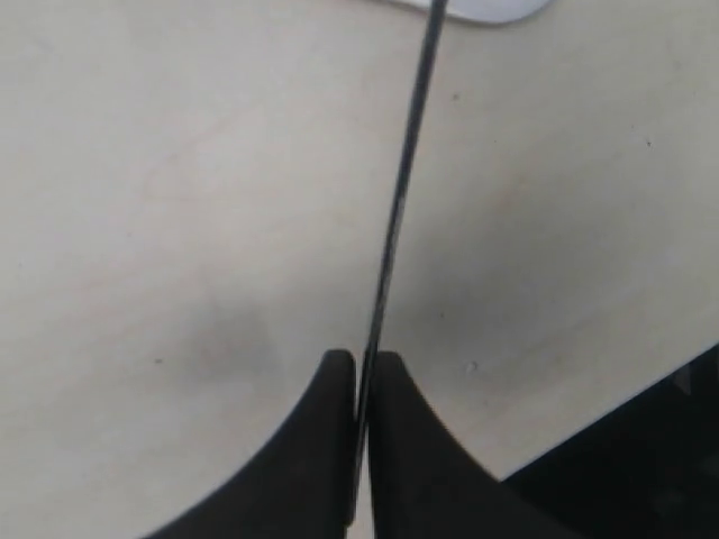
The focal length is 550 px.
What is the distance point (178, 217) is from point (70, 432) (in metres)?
0.061

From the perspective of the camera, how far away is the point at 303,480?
7.0 centimetres

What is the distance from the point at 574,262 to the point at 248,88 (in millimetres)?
131

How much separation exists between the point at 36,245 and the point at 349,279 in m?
0.083

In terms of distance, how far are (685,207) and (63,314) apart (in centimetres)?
22.3

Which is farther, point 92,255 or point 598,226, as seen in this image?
point 598,226

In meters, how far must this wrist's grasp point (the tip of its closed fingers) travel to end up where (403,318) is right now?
0.061

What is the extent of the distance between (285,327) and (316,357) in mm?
14

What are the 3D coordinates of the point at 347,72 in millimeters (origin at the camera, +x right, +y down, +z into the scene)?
(-3, -49, 159)

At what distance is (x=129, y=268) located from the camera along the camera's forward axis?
143mm

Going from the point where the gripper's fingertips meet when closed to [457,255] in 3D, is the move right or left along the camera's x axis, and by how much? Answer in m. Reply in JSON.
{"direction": "right", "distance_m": 0.032}

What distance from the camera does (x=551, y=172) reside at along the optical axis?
0.634 feet

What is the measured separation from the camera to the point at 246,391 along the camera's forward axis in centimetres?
16.0

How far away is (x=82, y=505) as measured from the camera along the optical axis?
0.147m

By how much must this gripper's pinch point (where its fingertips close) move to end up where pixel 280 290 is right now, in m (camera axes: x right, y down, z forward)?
(-0.024, -0.019, 0.040)

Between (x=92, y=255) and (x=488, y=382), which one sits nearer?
(x=92, y=255)

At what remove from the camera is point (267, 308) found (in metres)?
0.159

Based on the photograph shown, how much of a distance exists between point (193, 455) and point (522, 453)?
120mm

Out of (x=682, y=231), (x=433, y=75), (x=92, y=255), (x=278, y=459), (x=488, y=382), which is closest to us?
(x=278, y=459)

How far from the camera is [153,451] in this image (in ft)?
0.499

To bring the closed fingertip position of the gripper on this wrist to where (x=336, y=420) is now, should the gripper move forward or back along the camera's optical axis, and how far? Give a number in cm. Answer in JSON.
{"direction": "back", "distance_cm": 3.3}

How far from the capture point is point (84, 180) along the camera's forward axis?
13.6cm

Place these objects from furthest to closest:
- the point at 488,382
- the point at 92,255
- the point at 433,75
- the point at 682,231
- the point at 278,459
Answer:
1. the point at 682,231
2. the point at 488,382
3. the point at 433,75
4. the point at 92,255
5. the point at 278,459

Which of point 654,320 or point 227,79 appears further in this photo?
point 654,320

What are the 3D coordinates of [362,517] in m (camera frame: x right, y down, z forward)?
(0.002, 0.089, 0.182)

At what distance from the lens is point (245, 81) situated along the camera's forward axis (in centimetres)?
14.8

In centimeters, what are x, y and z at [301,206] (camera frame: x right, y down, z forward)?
(-1.6, -1.1, 15.9)
